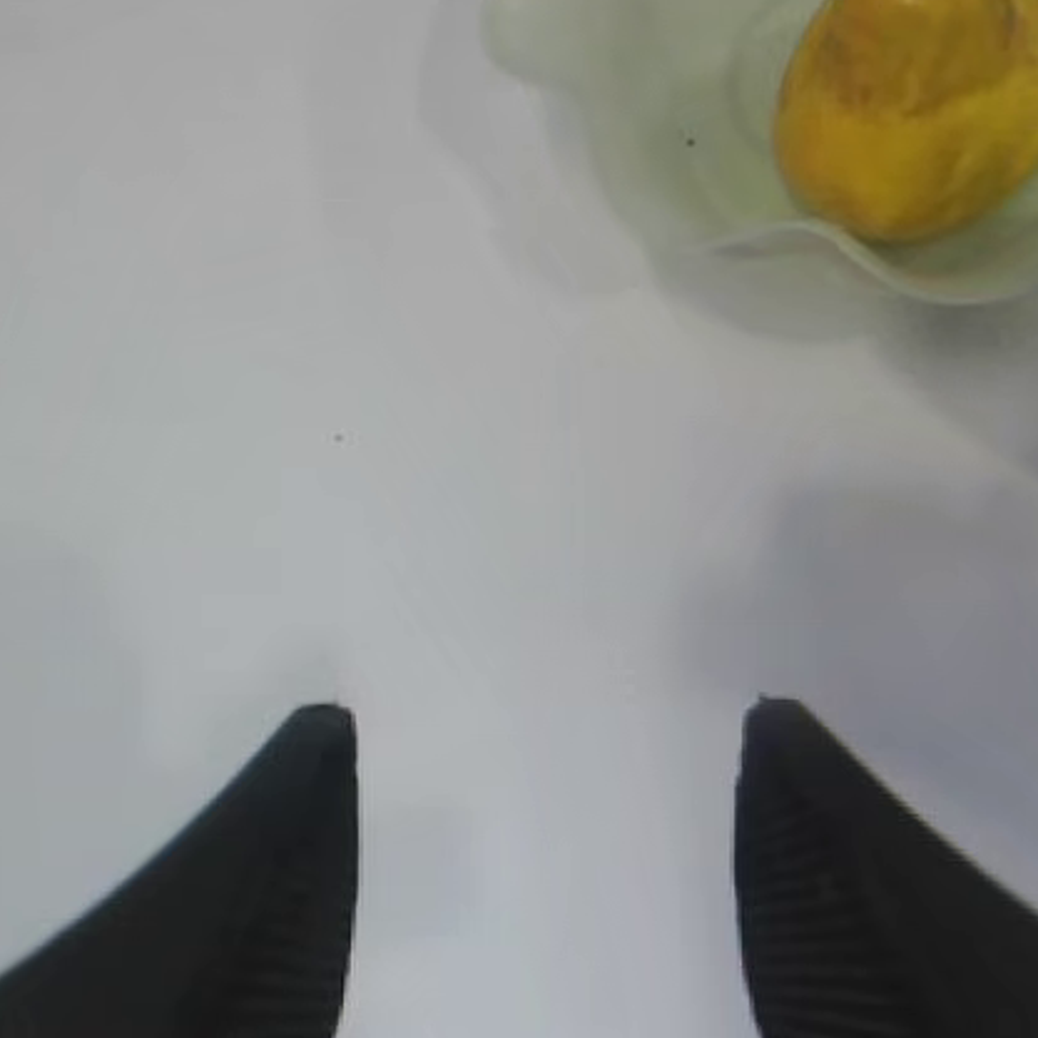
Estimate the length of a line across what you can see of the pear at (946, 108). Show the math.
Real size: about 6.7 cm
Edge pixels: (813, 15), (1035, 170)
Apparent size = sqrt((1035 - 813)^2 + (170 - 15)^2) = 271 px
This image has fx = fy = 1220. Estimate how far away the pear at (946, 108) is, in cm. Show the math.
Distance = focal length * real size / apparent size = 1220 * 6.7 / 271 = 30.2 cm
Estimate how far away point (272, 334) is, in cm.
35.6
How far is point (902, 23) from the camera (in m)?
0.268
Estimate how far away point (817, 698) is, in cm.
28.6
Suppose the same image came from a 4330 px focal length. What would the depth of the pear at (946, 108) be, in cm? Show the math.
Distance = focal length * real size / apparent size = 4330 * 6.7 / 271 = 107.1 cm
